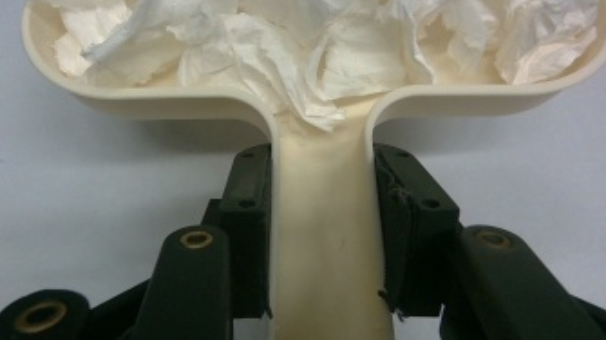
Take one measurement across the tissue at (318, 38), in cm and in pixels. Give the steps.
Actual size ≈ 15.2 cm
Edges: (60, 38), (594, 38)
Size in pixels = 594 - 60 = 534 px
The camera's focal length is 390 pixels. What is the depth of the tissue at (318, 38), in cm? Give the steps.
Depth = focal length · actual size / size in pixels = 390 · 15.2 / 534 = 11.1 cm
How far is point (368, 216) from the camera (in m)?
0.092
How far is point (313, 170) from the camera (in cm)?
10.2
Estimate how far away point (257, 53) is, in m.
0.119
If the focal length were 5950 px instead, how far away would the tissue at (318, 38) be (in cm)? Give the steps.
Depth = focal length · actual size / size in pixels = 5950 · 15.2 / 534 = 169.4 cm
